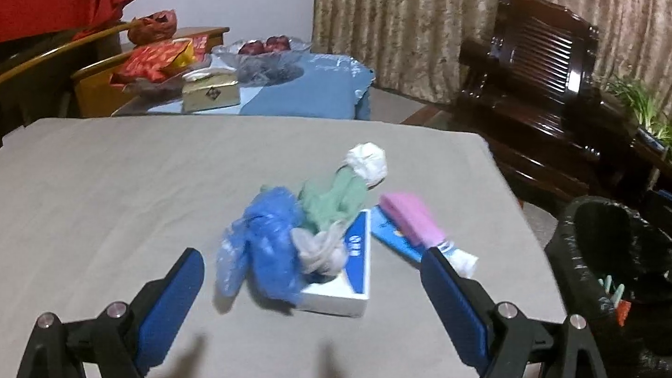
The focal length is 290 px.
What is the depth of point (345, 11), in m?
2.121
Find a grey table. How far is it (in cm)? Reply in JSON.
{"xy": [77, 196], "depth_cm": 31.9}
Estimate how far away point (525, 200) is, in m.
1.102
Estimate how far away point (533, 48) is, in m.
1.201
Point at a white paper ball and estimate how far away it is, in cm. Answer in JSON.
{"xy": [367, 159], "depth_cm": 33.9}
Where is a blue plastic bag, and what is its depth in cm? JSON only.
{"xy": [264, 248], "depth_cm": 20.0}
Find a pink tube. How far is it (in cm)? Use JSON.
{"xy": [413, 220], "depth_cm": 27.3}
